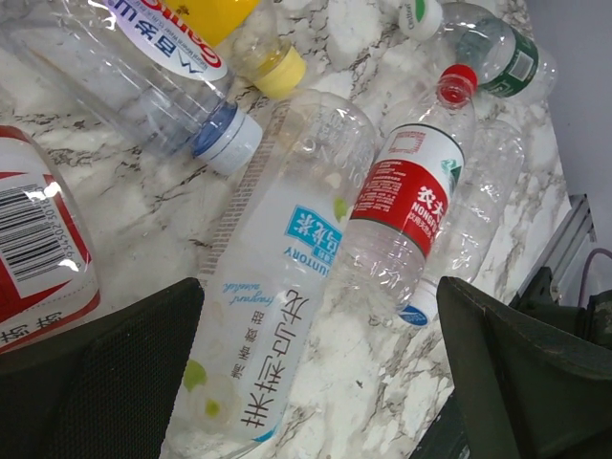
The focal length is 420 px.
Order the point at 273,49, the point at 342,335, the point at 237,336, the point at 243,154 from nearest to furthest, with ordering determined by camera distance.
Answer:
the point at 237,336 < the point at 243,154 < the point at 273,49 < the point at 342,335

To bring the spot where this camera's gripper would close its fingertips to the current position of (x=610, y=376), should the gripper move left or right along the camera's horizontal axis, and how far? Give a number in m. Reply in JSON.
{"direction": "right", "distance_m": 0.042}

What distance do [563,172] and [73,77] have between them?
2.371ft

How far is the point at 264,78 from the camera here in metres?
0.23

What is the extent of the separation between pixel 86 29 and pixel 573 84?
0.66 meters

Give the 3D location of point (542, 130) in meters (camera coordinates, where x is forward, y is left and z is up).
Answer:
(0.565, -0.338, 0.141)

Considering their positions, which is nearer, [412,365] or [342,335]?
[342,335]

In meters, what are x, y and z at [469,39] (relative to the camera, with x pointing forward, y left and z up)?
(0.362, -0.148, 0.171)

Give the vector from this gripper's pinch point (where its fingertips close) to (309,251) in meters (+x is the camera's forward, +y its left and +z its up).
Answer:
(0.047, 0.003, 0.010)

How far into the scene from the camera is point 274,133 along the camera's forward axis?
0.21 m

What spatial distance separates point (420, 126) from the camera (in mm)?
289

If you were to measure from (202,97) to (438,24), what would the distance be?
0.776ft

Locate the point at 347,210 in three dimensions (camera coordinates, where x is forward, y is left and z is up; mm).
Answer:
(218, -22, 10)

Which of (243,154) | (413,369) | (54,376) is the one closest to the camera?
(54,376)

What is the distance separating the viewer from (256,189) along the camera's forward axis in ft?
0.65

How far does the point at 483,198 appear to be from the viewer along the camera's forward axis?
319 millimetres

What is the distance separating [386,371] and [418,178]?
15.6cm

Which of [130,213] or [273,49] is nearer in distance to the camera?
[130,213]

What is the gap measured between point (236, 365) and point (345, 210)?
92mm

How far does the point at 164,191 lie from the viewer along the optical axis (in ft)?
0.72

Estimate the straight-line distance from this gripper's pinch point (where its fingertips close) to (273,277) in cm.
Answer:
4.1

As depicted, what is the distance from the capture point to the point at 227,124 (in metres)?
0.20

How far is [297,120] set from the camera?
0.688ft

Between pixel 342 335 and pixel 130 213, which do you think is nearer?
pixel 130 213

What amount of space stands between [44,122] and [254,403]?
0.15m

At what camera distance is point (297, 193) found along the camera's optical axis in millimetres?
198

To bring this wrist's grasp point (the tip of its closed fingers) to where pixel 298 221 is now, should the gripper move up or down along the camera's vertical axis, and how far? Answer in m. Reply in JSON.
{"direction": "up", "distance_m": 0.024}
